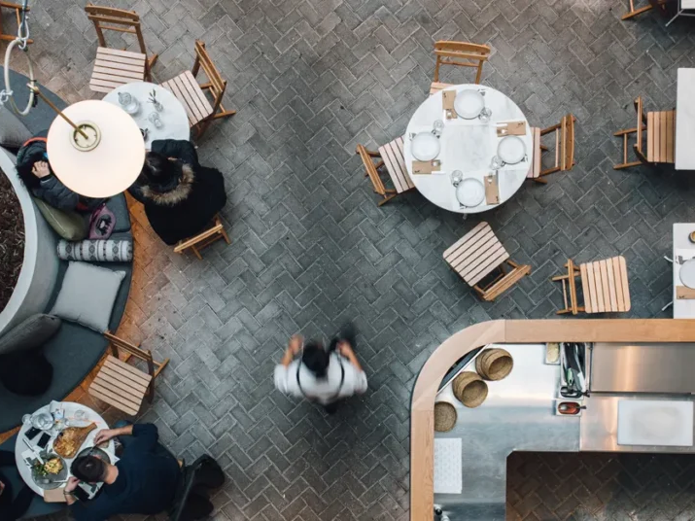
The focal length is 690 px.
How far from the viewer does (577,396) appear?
511 centimetres

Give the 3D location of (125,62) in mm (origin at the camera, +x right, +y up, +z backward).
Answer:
(-1970, 1761, -6219)

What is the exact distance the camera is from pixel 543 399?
518 cm

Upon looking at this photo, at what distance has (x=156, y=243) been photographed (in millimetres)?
6554

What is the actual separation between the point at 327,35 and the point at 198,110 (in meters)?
1.48

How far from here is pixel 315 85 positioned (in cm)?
664

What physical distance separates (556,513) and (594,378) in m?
1.97

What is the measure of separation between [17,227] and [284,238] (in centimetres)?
227

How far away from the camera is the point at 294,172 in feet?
21.6

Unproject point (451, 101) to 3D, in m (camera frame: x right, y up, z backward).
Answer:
(0.87, 1.32, -5.73)

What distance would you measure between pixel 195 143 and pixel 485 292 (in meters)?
3.04

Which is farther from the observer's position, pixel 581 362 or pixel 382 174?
pixel 382 174

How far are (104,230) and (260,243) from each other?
142 cm

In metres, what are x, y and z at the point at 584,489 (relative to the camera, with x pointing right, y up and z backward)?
(2.20, -2.13, -6.36)

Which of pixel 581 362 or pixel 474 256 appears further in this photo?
pixel 474 256

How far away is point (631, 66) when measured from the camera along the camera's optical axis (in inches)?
260

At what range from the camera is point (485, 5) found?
6654 millimetres

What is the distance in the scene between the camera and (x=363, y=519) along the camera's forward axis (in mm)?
6303

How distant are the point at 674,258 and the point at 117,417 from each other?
508 cm

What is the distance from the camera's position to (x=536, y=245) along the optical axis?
647 cm

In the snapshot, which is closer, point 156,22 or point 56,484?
point 56,484
